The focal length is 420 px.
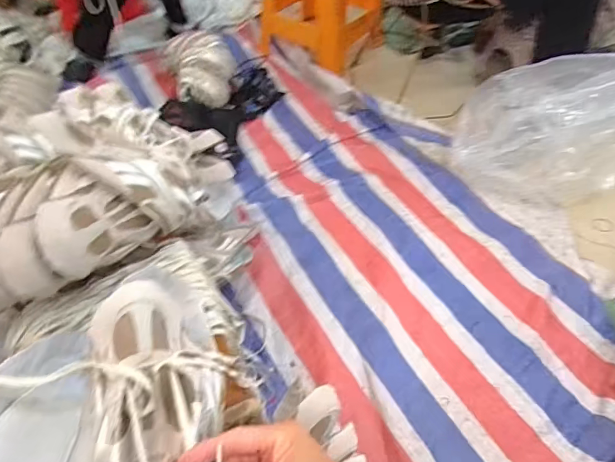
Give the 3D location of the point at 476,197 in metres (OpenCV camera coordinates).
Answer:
(0.455, -0.089, 1.136)

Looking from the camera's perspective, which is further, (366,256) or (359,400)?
(366,256)

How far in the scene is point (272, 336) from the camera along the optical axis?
0.894 meters

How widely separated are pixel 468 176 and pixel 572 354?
49.0 centimetres

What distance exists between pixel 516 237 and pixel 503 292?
0.166 meters

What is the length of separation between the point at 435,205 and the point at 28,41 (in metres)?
1.475

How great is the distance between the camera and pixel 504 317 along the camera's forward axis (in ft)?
3.008

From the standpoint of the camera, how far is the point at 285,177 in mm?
1180

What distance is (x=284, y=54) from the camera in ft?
5.059

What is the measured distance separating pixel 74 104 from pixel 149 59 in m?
0.902

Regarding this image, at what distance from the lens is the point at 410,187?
3.782 ft

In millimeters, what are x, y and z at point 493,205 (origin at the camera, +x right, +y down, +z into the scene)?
(509, -69, 1153)

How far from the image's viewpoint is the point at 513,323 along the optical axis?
0.905 m

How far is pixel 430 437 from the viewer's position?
76.8cm

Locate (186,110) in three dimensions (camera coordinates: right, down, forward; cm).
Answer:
(-35.2, -34.9, 122.8)

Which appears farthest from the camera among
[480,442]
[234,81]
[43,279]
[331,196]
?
[234,81]

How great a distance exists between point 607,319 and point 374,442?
58.5 centimetres

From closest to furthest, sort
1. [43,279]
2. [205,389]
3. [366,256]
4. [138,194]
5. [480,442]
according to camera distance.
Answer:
[205,389] → [43,279] → [138,194] → [480,442] → [366,256]

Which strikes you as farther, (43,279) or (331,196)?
(331,196)

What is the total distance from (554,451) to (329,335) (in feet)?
1.479

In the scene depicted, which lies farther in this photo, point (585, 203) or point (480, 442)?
point (585, 203)

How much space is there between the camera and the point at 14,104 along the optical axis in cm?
123.3

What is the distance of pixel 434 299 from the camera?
3.135ft
